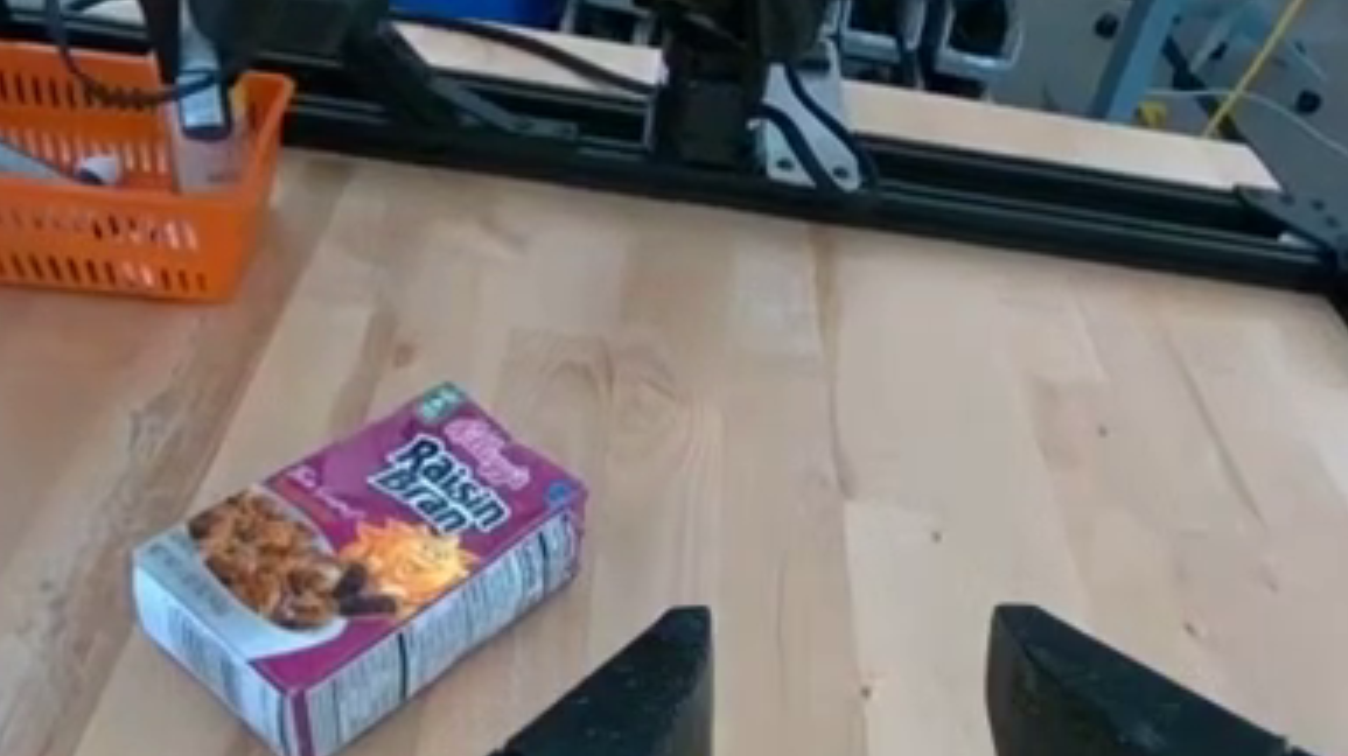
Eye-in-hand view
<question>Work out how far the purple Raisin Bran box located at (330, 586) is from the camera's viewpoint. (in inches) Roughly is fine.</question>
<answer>approx. 13 inches</answer>
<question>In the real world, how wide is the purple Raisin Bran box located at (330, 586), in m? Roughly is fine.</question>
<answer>approx. 0.08 metres</answer>
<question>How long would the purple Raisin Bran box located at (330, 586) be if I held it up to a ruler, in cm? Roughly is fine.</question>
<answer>approx. 12 centimetres</answer>
